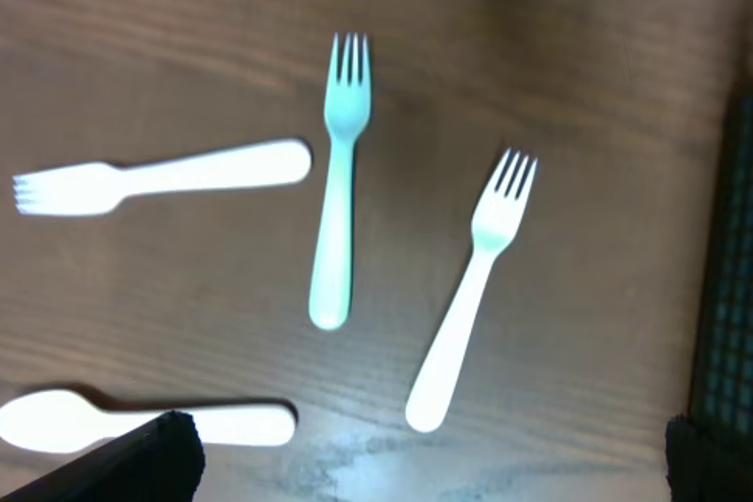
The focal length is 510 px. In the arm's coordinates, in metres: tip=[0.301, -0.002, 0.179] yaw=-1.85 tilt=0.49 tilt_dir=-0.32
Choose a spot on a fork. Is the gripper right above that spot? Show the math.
Fork: pixel (502, 205)
Spot straight below the gripper: (419, 333)
Offset right in the picture ≈ 0.046 m
Offset up in the picture ≈ 0.072 m
Picture right, in the arm's axes = (cos(yaw), sin(yaw)) = (cos(-1.85), sin(-1.85)) = (-0.276, -0.961)
Picture up, in the arm's axes = (-sin(yaw), cos(yaw)) = (0.961, -0.276)
Move = offset right × picture right + offset up × picture up = 0.046 × (-0.276, -0.961) + 0.072 × (0.961, -0.276) = (0.056, -0.064) m
Goal = tip + move = (0.301, -0.002) + (0.056, -0.064) = (0.357, -0.066) m
Distance to move = √(0.056² + (-0.064)²) = 0.085 m
Lined up (within 0.02 m)? 0.085 ≥ 0.02, so no
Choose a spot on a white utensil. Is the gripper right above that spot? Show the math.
White utensil: pixel (81, 189)
Spot straight below the gripper: (419, 333)
Offset right in the picture ≈ -0.192 m
Offset up in the picture ≈ 0.080 m
Picture right, in the arm's axes = (cos(yaw), sin(yaw)) = (cos(-1.85), sin(-1.85)) = (-0.276, -0.961)
Picture up, in the arm's axes = (-sin(yaw), cos(yaw)) = (0.961, -0.276)
Move = offset right × picture right + offset up × picture up = -0.192 × (-0.276, -0.961) + 0.080 × (0.961, -0.276) = (0.130, 0.162) m
Goal = tip + move = (0.301, -0.002) + (0.130, 0.162) = (0.431, 0.160) m
Distance to move = √(0.130² + 0.162²) = 0.208 m
Lined up (within 0.02 m)? 0.208 ≥ 0.02, so no
